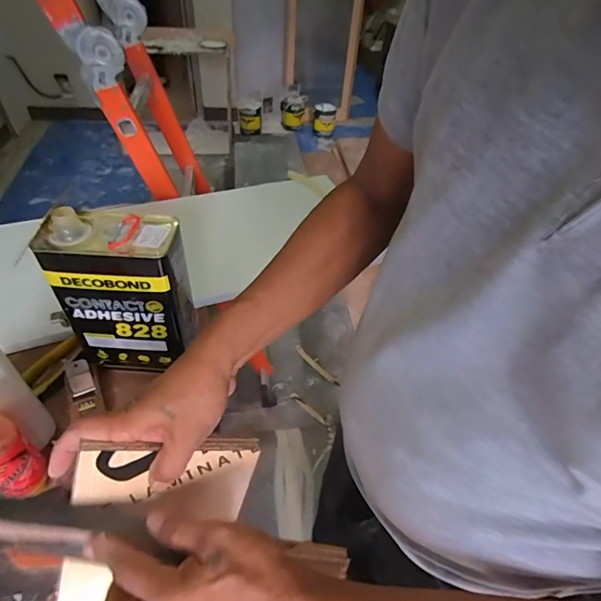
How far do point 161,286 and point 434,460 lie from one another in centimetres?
38.5

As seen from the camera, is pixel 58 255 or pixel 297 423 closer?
pixel 58 255

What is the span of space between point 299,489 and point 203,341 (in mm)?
1156

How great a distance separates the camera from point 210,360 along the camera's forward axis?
0.339 metres

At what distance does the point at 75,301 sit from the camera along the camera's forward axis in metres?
0.547

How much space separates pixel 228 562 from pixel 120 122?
2.835ft

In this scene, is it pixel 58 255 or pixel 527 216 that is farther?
pixel 58 255

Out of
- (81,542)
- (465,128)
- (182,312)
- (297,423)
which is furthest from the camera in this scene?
(297,423)

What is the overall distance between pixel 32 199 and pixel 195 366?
2.564m

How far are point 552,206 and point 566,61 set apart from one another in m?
0.063

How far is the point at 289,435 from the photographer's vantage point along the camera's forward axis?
1.400m

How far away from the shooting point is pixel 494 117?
0.208 metres

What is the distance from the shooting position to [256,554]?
294 millimetres

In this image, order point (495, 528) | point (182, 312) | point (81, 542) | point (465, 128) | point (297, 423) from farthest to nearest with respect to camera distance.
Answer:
point (297, 423) → point (182, 312) → point (81, 542) → point (495, 528) → point (465, 128)

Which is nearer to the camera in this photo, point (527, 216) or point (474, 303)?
point (527, 216)

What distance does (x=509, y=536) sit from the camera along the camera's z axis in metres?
0.272

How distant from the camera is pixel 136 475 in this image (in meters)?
0.338

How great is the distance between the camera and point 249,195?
1.017 m

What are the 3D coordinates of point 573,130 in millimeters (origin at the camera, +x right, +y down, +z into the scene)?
(119, -74, 179)

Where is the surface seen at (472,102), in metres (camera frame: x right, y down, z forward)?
(0.090, -0.105, 0.216)

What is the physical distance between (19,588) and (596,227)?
617 mm

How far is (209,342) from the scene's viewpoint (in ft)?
1.127

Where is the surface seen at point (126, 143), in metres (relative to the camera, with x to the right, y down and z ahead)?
(-0.385, -0.347, 0.905)
